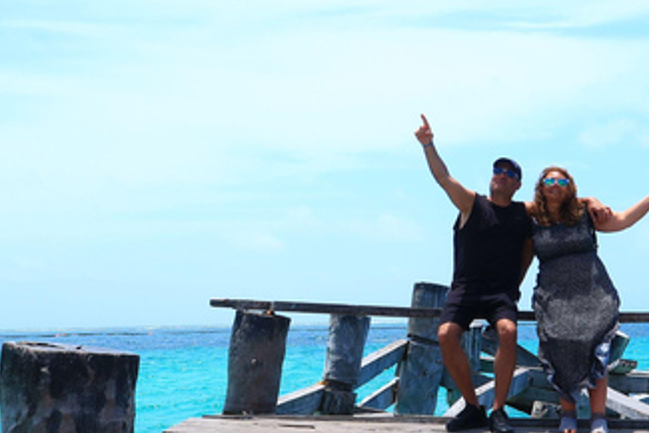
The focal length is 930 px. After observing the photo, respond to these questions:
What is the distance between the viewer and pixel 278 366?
22.9ft

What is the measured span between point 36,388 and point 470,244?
3273 millimetres

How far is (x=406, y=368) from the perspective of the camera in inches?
349

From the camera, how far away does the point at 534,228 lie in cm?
638

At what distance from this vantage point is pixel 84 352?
419 cm

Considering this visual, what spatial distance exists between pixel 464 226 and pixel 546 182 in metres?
0.67

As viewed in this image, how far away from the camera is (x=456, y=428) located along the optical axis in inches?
250

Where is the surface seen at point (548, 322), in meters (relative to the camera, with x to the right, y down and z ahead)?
(1.53, 0.73, 6.20)

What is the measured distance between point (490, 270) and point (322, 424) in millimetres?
1618

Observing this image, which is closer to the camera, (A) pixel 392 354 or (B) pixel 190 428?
(B) pixel 190 428

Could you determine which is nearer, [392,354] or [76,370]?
[76,370]

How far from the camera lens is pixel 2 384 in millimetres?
4139

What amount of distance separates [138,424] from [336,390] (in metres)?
15.3

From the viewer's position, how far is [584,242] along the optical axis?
6.16m

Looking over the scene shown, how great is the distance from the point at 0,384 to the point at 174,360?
5931 cm

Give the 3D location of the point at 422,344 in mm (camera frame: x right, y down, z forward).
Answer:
(927, 1213, 8689)

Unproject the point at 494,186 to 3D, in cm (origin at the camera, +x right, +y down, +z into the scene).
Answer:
(117, -21, 633)

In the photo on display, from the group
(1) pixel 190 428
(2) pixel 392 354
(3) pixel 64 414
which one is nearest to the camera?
(3) pixel 64 414

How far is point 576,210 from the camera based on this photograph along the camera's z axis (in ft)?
20.2

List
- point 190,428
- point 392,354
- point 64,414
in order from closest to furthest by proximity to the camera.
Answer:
point 64,414 < point 190,428 < point 392,354

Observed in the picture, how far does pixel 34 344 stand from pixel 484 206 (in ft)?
10.7

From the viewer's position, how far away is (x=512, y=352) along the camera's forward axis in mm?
6160
